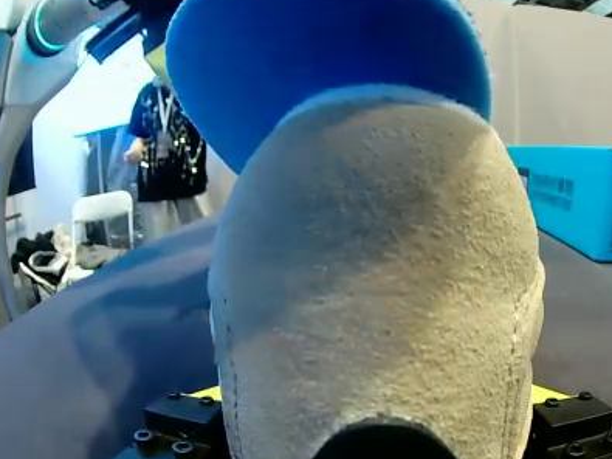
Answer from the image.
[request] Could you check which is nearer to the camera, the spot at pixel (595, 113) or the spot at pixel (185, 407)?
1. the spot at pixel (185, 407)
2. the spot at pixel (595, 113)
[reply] 1
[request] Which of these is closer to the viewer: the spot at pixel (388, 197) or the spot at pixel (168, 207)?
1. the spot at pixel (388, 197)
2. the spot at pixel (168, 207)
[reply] 1
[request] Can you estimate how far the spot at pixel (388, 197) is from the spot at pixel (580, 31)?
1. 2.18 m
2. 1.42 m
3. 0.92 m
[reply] 1
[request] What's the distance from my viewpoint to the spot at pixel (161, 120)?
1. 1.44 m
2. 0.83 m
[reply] 1
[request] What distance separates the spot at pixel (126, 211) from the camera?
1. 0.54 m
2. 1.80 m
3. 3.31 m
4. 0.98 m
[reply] 2
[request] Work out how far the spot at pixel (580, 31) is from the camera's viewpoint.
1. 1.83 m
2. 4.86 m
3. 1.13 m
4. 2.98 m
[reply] 3
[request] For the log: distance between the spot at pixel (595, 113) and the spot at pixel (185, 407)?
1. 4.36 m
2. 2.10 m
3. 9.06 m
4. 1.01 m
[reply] 2
